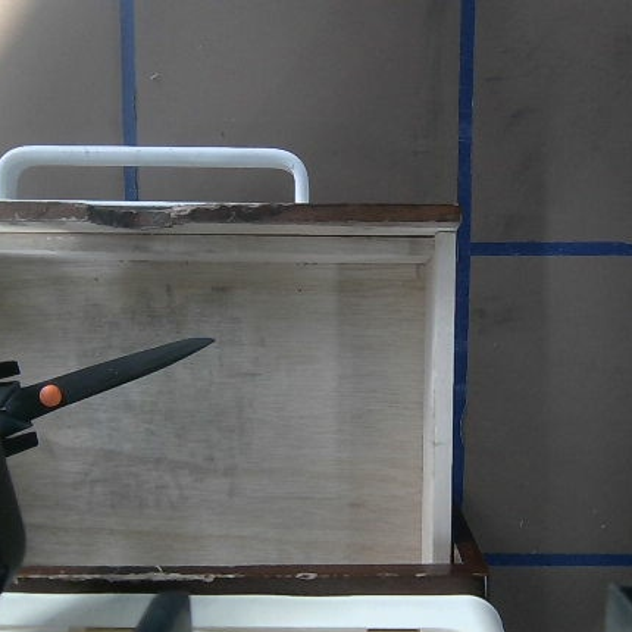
Left of the end effector or right of it, where's the handle at pixel 15,160? Answer in a sentence. Answer: It's left for the handle at pixel 15,160.
What distance separates the handle at pixel 15,160 from the camera? Tell me briefly. Answer: About 34.9 centimetres from the camera.
Work out whether, in its camera frame, the gripper shifts up or down to point straight at the handle at pixel 15,160. Answer in a sentence. Answer: Go up.
